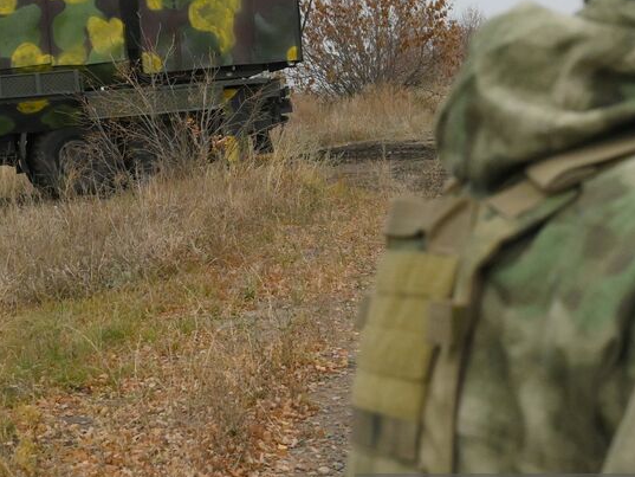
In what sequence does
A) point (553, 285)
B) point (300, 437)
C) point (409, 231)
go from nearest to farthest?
point (553, 285) → point (409, 231) → point (300, 437)

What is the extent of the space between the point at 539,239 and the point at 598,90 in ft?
0.48

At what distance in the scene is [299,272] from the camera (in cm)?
863

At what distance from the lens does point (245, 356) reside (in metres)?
6.16

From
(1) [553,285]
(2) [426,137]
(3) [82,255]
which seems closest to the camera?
(1) [553,285]

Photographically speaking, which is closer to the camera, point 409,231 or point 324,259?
point 409,231

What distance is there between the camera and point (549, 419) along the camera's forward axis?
46.3 inches

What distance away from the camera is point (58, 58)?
15139mm

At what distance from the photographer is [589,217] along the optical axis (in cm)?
116

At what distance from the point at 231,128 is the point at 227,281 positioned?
261 inches

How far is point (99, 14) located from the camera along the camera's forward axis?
15211mm

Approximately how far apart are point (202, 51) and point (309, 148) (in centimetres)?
197

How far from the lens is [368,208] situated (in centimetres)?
1152

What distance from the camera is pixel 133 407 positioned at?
231 inches

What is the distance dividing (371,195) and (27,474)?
7.74 metres

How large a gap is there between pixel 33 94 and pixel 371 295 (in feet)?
46.3

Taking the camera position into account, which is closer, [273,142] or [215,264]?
[215,264]

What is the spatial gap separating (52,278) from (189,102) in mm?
6507

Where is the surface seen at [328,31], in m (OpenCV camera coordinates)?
(0.20, -3.83, 24.59)

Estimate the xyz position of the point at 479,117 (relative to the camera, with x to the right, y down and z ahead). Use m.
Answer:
(0.16, -0.12, 1.28)

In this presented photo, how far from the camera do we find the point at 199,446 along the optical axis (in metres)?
5.17

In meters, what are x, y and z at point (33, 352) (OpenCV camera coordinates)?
(-1.46, 0.58, 6.87)

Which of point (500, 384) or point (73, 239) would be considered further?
point (73, 239)
